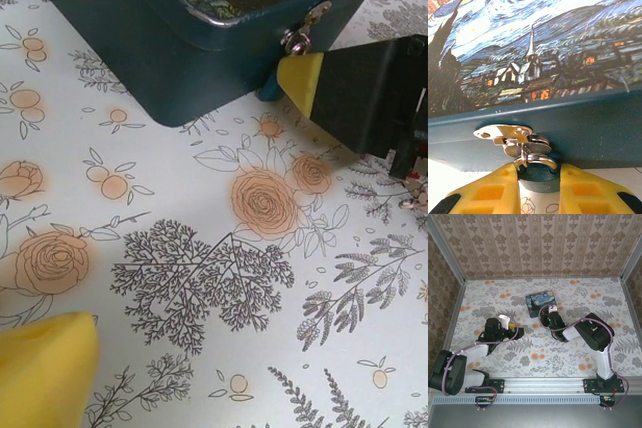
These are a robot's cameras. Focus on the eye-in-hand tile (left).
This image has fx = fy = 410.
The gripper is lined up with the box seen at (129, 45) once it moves 6.4 cm left and 4.3 cm up.
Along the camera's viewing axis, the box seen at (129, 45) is 20.2 cm out.
